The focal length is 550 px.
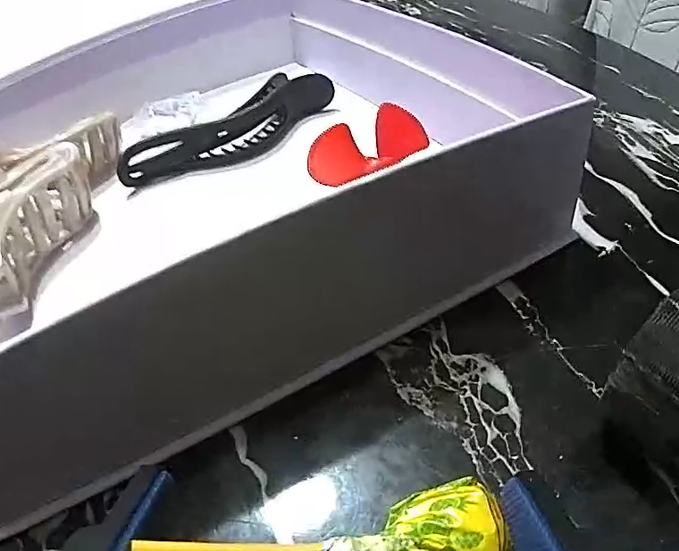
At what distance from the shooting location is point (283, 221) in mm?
120

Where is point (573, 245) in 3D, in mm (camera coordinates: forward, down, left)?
(192, -13, -87)

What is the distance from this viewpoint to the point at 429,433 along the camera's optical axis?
14.2 centimetres

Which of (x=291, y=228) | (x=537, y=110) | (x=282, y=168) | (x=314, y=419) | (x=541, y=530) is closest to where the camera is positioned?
(x=541, y=530)

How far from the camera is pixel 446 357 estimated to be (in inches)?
6.31

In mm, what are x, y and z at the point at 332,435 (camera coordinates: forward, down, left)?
(144, 43, 2)

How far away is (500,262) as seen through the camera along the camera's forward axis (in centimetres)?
17.4

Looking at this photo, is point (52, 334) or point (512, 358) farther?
point (512, 358)

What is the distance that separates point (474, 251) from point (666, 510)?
94mm

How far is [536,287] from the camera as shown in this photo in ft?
0.58

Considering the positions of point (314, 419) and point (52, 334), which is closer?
point (52, 334)

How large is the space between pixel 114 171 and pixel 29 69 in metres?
0.08

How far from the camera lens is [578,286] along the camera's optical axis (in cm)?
17.7

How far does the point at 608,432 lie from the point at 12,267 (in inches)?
8.02

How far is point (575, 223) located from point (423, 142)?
6.8 cm

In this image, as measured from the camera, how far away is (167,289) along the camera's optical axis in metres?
0.11

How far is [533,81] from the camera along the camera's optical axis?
17.6cm

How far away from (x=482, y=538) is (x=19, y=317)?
0.591ft

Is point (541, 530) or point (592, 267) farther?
point (592, 267)

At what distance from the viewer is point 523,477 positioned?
10.4 cm

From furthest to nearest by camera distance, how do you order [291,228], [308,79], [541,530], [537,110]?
[308,79] > [537,110] > [291,228] > [541,530]

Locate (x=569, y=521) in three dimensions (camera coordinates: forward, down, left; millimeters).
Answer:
(88, 45, -43)

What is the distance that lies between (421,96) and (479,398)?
0.15 metres
